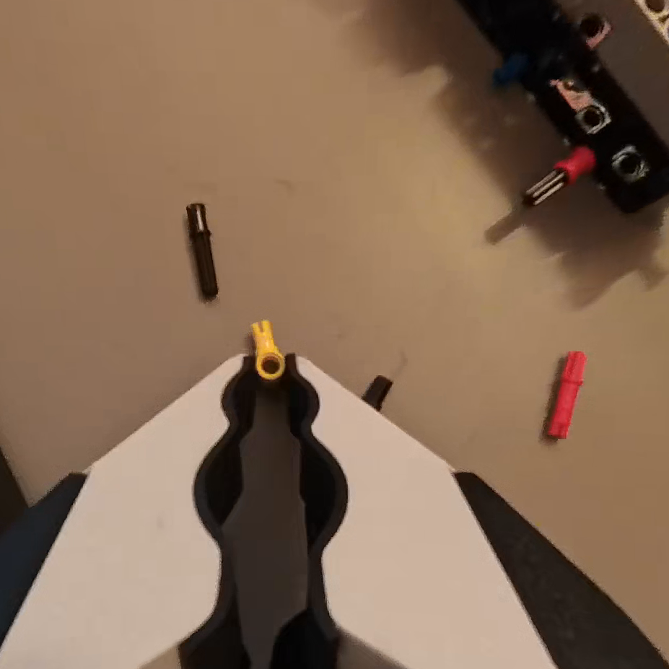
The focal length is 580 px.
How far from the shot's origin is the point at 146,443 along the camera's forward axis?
9.8 cm

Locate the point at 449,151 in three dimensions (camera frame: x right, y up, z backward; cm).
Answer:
(3.0, 4.8, -17.6)

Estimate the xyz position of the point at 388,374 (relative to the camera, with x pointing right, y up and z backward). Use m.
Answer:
(0.014, -0.013, -0.159)

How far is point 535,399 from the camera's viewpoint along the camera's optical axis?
0.536 feet

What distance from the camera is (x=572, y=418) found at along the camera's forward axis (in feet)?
0.54

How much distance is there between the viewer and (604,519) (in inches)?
6.23

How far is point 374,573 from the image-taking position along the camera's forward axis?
2.92 inches

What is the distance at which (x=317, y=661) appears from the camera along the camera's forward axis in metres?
0.07

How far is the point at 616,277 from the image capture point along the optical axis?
17.5 centimetres

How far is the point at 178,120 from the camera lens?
0.546ft

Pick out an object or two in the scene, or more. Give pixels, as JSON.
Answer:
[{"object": "tiny yellow connector", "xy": [268, 351]}]
